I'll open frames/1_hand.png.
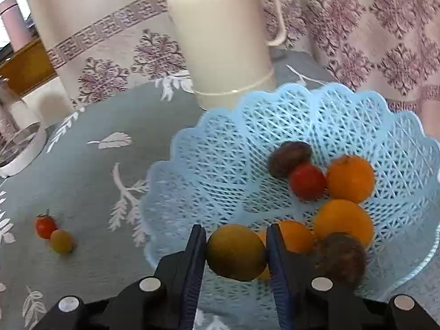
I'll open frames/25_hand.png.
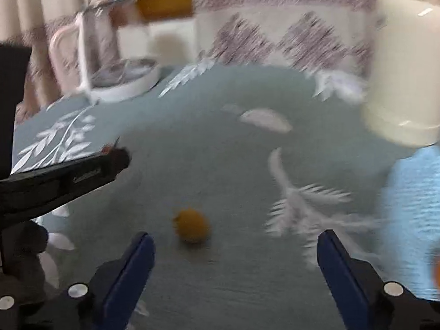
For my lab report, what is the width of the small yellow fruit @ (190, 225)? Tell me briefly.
Around 28 mm, I'd say.
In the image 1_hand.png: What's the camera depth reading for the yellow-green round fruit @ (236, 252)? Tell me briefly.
Around 106 mm.
